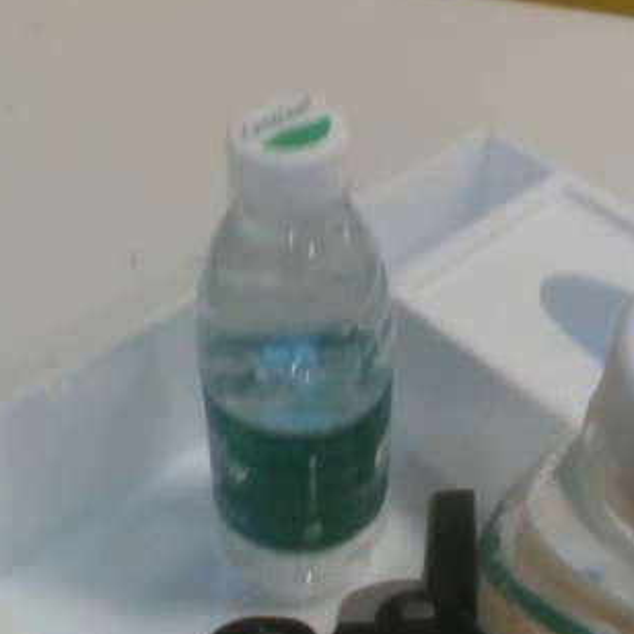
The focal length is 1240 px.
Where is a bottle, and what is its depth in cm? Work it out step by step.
Pixel: (295, 320)
Edges: (198, 347), (390, 347)
Apparent size = 390 - 198 = 192 px
Real size ≈ 5.6 cm
Distance from the camera = focal length × real size / apparent size = 1240 × 5.6 / 192 = 36.2 cm
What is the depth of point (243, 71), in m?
0.691
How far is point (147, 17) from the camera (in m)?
0.727
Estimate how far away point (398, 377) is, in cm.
46.3
